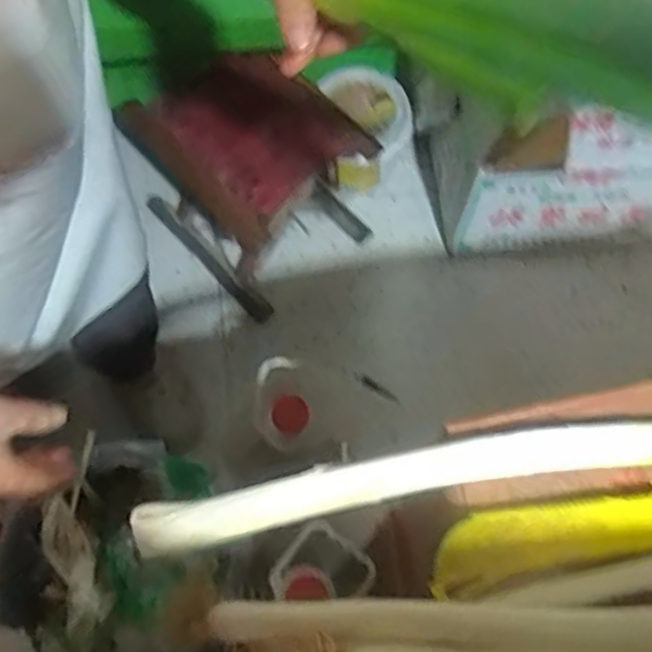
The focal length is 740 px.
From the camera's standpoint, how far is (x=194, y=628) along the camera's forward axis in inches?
16.56

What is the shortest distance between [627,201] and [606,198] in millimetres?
39

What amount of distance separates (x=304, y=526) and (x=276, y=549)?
36mm

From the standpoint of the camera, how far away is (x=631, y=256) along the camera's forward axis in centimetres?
127.5

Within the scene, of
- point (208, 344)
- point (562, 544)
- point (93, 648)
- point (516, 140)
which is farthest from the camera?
point (208, 344)

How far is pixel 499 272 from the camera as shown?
1.253m

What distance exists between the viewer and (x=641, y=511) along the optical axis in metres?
0.399

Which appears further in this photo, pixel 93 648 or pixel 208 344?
pixel 208 344

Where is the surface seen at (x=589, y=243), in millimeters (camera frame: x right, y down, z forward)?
(457, -143, 1278)

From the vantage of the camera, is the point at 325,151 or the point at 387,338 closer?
the point at 325,151

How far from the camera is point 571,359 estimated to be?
1189mm

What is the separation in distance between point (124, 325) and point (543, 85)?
2.576 feet

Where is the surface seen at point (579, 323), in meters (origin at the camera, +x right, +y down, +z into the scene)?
(0.422, -0.005, 1.221)

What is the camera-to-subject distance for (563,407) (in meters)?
0.439

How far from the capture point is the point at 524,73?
319mm

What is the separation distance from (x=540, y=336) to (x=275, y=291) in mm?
439

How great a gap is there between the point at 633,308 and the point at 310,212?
0.572 meters

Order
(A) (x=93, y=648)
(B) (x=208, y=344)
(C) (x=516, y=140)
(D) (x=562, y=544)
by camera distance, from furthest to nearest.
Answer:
(B) (x=208, y=344) > (C) (x=516, y=140) > (A) (x=93, y=648) > (D) (x=562, y=544)

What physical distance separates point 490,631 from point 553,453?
110mm

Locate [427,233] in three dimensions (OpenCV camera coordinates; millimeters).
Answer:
(175, -160, 1280)

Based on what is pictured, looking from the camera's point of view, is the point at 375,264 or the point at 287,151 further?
the point at 375,264

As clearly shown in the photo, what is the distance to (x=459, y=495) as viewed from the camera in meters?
0.422

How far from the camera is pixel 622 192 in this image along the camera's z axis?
1.083m
